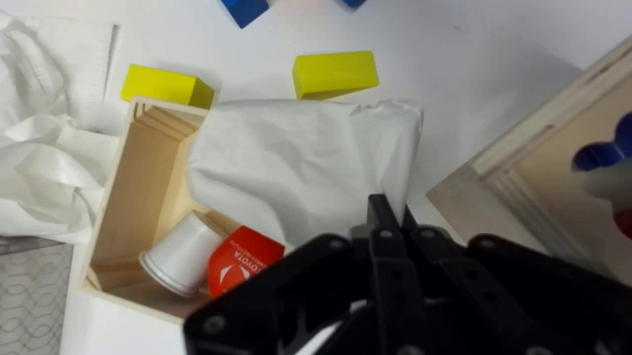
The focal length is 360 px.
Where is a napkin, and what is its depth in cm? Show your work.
Position in the image: (301, 162)
Endpoints: (186, 174), (410, 175)
Apparent size = √((410 − 186)² + (175 − 174)²) = 224 px
Physical size ≈ 10.3 cm
Depth = focal length × physical size / apparent size = 360 × 10.3 / 224 = 16.6 cm
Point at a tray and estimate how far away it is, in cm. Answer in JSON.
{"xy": [125, 197], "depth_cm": 24.5}
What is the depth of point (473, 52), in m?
0.263
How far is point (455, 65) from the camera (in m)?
0.264
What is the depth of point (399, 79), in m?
0.271
